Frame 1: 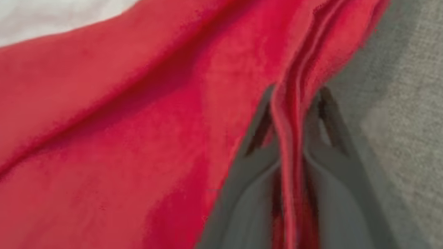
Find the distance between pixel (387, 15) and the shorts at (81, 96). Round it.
~10 cm

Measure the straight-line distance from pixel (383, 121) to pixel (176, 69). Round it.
~6 cm

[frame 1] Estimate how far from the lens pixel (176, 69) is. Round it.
~13 cm

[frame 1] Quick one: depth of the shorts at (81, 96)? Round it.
~14 cm

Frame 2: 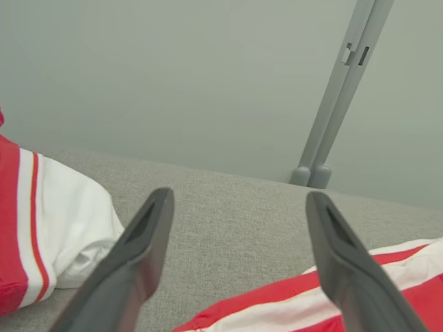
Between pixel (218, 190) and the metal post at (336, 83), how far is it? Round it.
~40 cm

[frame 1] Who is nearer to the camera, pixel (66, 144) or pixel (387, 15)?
pixel (387, 15)

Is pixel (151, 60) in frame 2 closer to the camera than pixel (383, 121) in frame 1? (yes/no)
no

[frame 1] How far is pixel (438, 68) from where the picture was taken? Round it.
~10 cm

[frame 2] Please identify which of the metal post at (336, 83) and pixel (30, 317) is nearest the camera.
pixel (30, 317)

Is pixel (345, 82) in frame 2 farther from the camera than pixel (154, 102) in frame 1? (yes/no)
yes

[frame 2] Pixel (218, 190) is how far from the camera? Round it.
~34 cm

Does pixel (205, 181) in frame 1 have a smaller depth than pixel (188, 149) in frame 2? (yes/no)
yes

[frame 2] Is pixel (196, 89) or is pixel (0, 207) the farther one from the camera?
pixel (196, 89)

